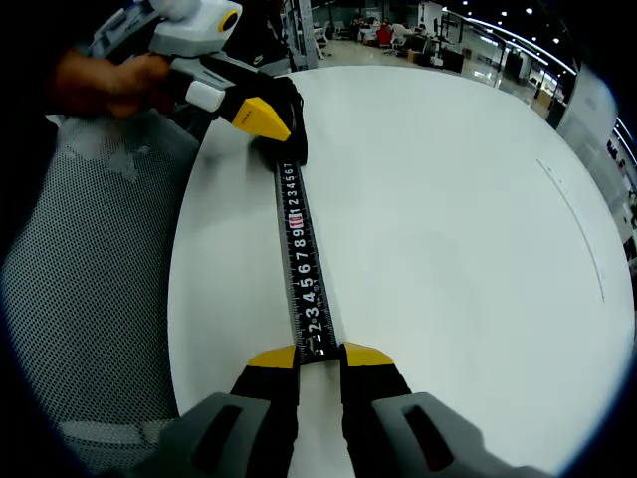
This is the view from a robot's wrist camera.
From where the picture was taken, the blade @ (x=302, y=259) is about fourteen centimetres away.
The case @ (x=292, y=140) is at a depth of eighteen centimetres.
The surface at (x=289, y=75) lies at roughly forty centimetres from the camera.
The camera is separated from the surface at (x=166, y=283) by seventeen centimetres.
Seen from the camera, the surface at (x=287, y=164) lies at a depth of nineteen centimetres.
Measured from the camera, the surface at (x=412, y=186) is eighteen centimetres away.
